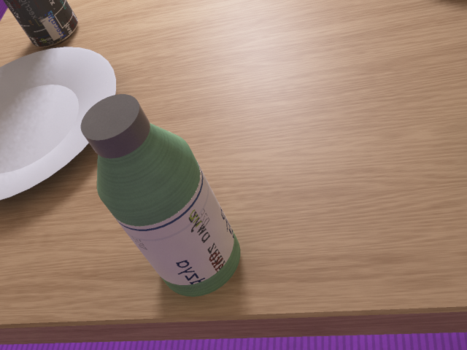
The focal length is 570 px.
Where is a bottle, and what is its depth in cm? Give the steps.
Position in the image: (160, 197)
Endpoints: (115, 218), (202, 171)
Size in the image = sqrt((202 - 115)^2 + (218 - 171)^2) = 99 px
Actual size ≈ 5.2 cm
Distance from the camera = focal length * actual size / size in the image = 570 * 5.2 / 99 = 29.9 cm
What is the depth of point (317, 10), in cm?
49.4
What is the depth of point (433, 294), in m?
0.306
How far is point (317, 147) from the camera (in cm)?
39.5
